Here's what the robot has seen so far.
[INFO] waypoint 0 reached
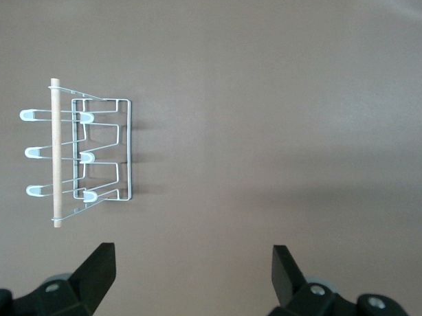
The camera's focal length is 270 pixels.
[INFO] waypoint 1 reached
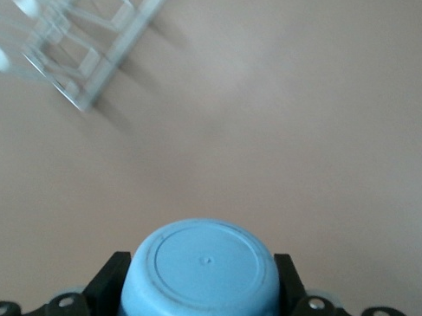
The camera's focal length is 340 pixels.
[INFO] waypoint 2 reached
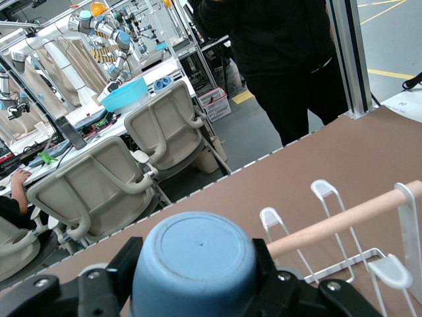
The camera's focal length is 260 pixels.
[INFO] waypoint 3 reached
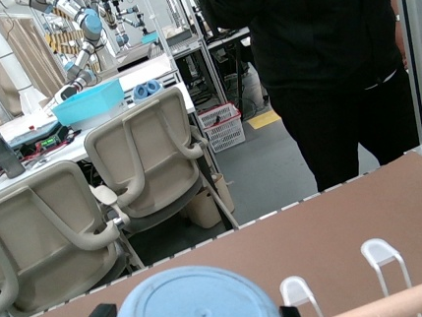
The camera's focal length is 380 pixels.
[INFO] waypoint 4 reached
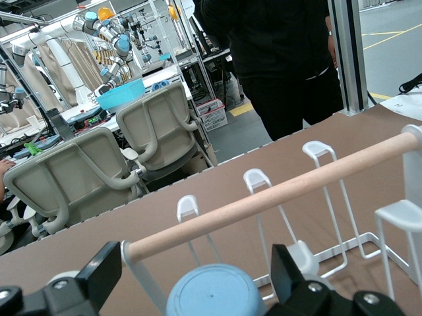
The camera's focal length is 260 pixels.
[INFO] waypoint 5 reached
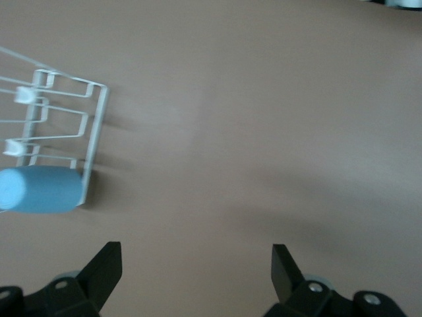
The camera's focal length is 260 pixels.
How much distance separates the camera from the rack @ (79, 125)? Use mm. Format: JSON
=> {"answer_mm": 471}
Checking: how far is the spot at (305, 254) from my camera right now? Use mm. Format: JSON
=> {"answer_mm": 451}
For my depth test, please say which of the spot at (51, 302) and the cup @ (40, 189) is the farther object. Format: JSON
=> {"answer": "cup @ (40, 189)"}
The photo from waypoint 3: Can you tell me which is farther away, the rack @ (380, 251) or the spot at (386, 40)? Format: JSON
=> {"answer": "spot at (386, 40)"}
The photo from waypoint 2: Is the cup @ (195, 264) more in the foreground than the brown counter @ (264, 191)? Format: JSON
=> {"answer": true}
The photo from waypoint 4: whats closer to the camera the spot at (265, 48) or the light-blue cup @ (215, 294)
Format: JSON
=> {"answer": "light-blue cup @ (215, 294)"}
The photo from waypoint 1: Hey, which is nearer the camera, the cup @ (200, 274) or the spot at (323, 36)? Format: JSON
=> {"answer": "cup @ (200, 274)"}
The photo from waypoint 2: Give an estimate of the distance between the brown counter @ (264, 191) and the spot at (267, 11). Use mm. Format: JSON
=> {"answer_mm": 658}
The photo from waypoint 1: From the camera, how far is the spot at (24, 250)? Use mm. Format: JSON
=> {"answer_mm": 563}
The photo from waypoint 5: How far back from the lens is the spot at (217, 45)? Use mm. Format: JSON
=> {"answer_mm": 443}
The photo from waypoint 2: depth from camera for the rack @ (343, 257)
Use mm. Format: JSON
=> {"answer_mm": 359}
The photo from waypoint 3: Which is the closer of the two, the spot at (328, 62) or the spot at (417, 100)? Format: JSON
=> {"answer": "spot at (417, 100)"}
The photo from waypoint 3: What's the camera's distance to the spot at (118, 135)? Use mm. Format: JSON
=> {"answer_mm": 1361}
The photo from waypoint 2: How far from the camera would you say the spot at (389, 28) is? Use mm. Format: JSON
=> {"answer_mm": 2890}
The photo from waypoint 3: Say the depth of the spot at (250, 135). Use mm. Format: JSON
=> {"answer_mm": 3181}
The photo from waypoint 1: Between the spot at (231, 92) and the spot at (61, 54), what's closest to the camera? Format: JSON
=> {"answer": "spot at (231, 92)"}
